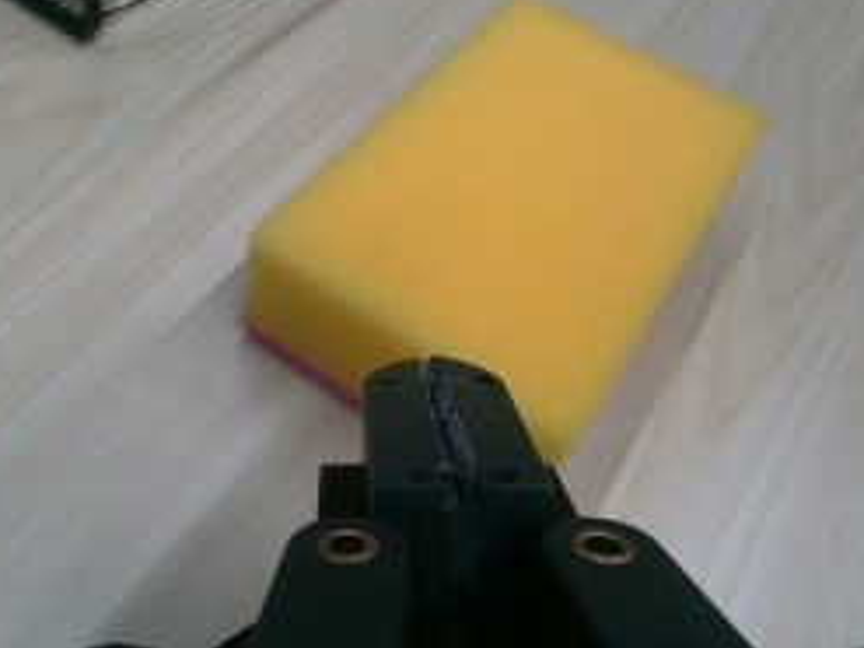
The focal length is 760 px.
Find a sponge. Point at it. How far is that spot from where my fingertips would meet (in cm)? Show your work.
Where the fingertips would meet: at (425, 422), depth ≈ 11.4 cm
Sponge: at (487, 239), depth ≈ 14.9 cm
Ahead = object depth - fingertip depth = 14.9 - 11.4 = 3.5 cm
Right of the fingertips ≈ 1.5 cm
Down from the fingertips ≈ -3.3 cm
Straight-line distance = √(ahead² + right² + down²) = √(3.5² + 1.5² + (-3.3)²) = 5.0 cm
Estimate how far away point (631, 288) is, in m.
0.148
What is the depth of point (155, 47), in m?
0.207
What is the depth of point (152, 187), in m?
0.182
